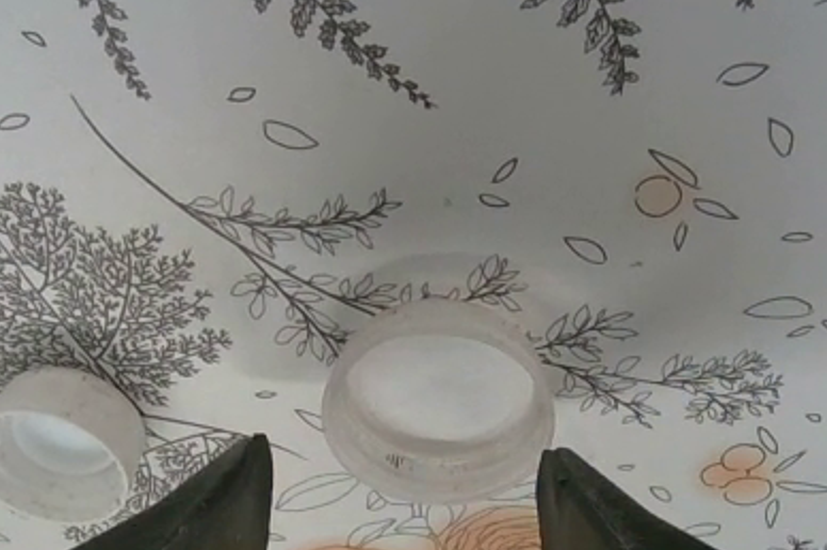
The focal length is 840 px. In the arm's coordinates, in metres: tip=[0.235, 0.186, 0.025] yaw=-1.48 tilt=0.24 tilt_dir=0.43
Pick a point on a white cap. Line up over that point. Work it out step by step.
White cap: pixel (435, 395)
Going straight down, the gripper lands at: (411, 405)
Error right in the picture ~ 0.004 m
Error up in the picture ~ 0.003 m
Picture right, in the arm's axes = (cos(yaw), sin(yaw)) = (cos(-1.48), sin(-1.48)) = (0.091, -0.996)
Picture up, in the arm's axes = (-sin(yaw), cos(yaw)) = (0.996, 0.091)
Move = error right * picture right + error up * picture up = 0.004 * (0.091, -0.996) + 0.003 * (0.996, 0.091) = (0.003, -0.004) m
Goal = tip + move = (0.235, 0.186) + (0.003, -0.004) = (0.238, 0.182) m
Distance to move = sqrt(0.003**2 + (-0.004)**2) = 0.005 m
Lined up already (within 0.02 m)? 0.005 < 0.02, so yes
